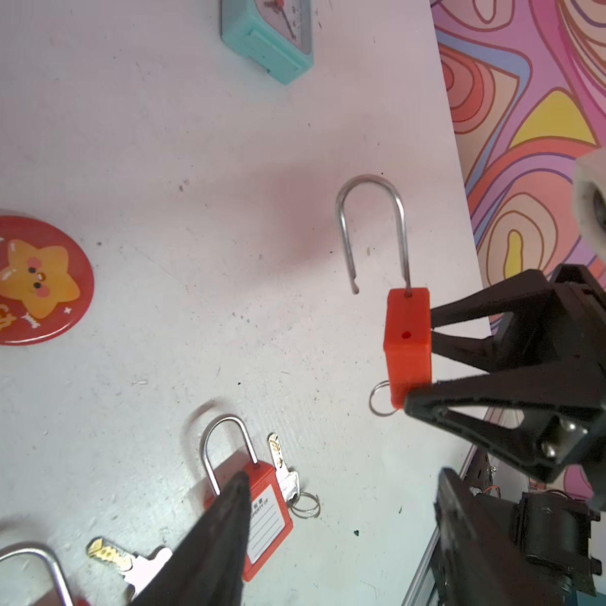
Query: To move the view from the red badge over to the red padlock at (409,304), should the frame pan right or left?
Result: Right
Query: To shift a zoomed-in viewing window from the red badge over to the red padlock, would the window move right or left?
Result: Right
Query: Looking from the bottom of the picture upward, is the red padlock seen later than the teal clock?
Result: No
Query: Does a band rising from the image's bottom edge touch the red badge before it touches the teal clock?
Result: Yes
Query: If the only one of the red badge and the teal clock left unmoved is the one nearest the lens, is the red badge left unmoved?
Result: Yes
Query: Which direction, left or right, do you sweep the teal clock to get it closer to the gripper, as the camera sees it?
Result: Right
